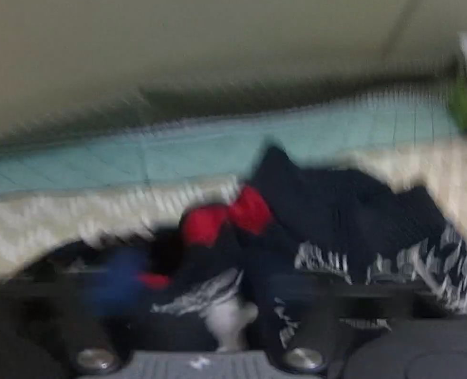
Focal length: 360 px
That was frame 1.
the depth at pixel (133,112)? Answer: 17.0 in
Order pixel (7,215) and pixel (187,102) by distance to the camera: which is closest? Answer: Pixel (7,215)
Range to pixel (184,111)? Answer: 18.2 in
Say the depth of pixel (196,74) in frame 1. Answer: 17.1 in
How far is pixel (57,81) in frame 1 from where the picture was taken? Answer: 14.3 in
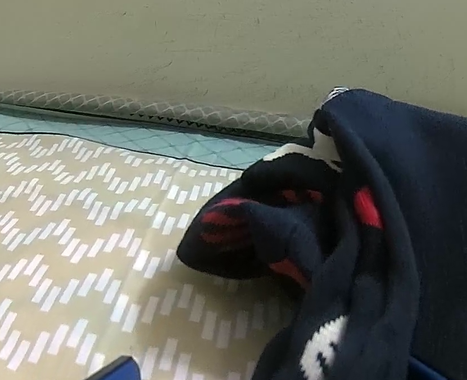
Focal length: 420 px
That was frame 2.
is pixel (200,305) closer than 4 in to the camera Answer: No
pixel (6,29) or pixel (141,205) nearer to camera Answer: Pixel (141,205)
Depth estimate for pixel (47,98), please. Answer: 15.1 in
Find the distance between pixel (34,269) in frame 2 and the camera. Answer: 7.6 in
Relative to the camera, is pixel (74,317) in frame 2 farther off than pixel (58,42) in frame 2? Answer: No
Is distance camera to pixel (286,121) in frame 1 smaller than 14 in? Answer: No
